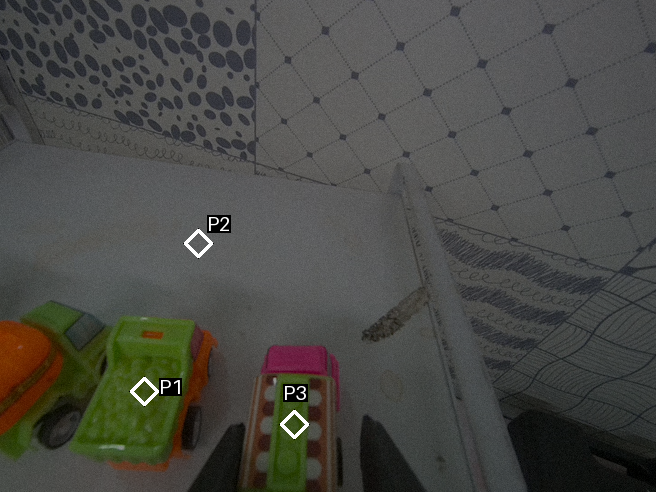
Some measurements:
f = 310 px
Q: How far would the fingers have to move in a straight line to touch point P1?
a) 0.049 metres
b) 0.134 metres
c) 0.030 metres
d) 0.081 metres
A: a)
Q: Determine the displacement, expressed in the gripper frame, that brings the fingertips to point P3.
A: 0.002 metres left, 0.014 metres up, 0.005 metres back
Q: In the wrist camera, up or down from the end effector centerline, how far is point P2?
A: 0.019 metres up
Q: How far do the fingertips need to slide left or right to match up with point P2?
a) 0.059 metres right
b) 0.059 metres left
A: b)
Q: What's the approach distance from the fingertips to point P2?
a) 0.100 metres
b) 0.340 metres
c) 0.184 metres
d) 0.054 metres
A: a)
